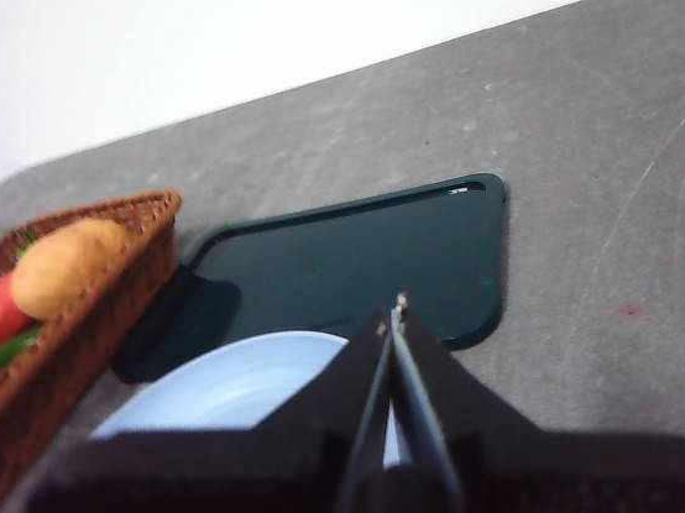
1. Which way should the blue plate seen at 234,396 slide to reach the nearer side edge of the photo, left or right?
Left
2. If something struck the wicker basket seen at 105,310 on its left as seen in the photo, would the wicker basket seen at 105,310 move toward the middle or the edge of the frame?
The middle
